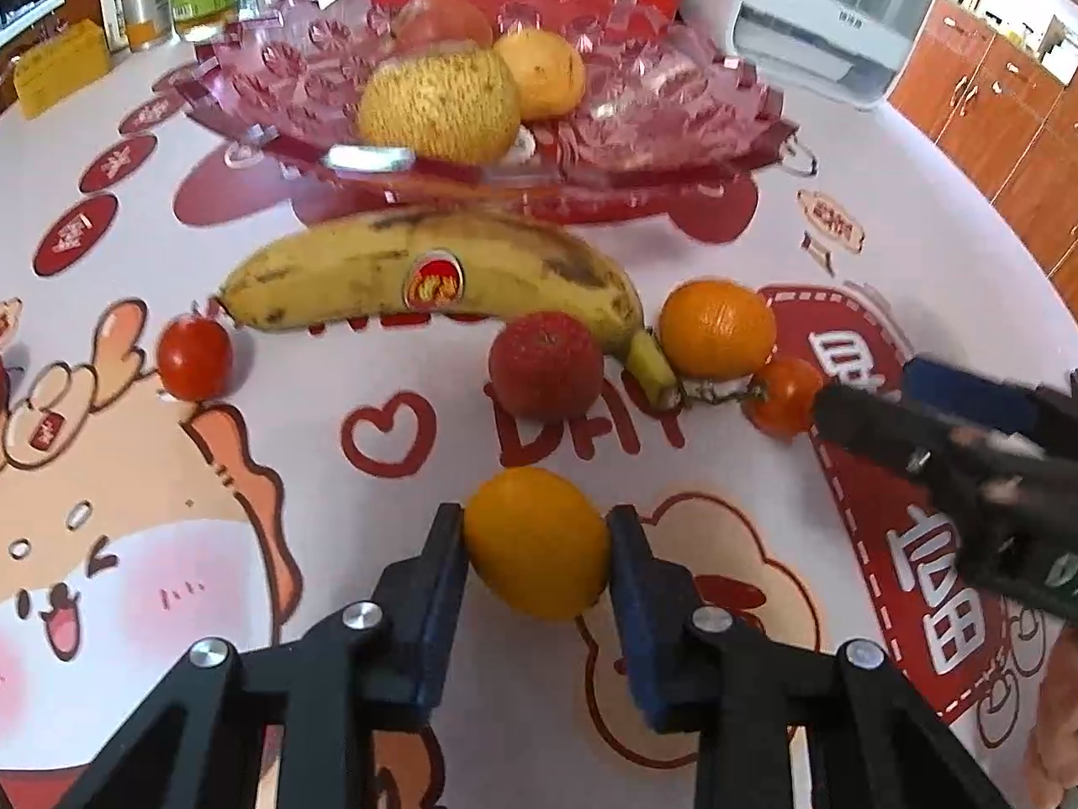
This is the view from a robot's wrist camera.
[request] Using the camera axes x right, y up, z backward, what are the x, y, z coordinates of the banana in inches?
[reply] (-1.5, 1.6, -6.1)
